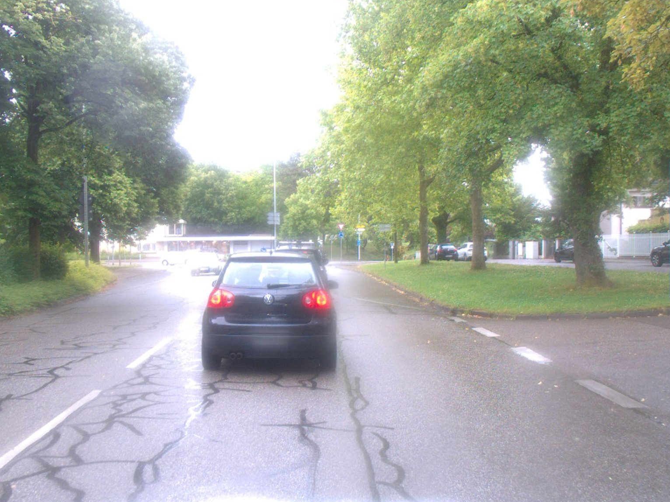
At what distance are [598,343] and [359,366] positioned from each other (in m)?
4.31

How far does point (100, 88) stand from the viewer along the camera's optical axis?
22.1 metres

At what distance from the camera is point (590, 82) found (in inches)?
641

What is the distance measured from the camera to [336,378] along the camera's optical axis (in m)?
8.55

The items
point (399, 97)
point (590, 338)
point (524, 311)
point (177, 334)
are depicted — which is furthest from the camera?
point (399, 97)

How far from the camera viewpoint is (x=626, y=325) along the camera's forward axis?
43.8 ft

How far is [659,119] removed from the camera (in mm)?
18324

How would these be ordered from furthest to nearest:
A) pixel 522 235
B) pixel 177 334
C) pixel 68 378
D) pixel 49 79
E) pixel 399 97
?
pixel 522 235
pixel 399 97
pixel 49 79
pixel 177 334
pixel 68 378

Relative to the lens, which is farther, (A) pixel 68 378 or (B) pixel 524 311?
(B) pixel 524 311

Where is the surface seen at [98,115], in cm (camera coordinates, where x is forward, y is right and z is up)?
(2626, -888, 486)

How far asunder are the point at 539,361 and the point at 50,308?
1504 centimetres

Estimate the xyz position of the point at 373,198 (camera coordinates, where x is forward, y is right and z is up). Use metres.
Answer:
(49.19, 2.66, 3.46)

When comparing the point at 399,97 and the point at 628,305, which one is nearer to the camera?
the point at 628,305

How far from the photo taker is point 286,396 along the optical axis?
26.8 ft

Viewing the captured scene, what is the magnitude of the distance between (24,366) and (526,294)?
13.8 metres

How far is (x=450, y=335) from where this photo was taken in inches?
512

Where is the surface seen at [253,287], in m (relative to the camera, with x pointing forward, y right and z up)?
(8.47, -0.98, -0.42)

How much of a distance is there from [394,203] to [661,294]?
104ft

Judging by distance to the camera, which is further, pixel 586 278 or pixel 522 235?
pixel 522 235

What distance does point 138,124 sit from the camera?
2639cm

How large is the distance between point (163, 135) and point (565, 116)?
1263 centimetres

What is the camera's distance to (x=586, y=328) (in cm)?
1318

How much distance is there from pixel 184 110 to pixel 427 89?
37.6ft
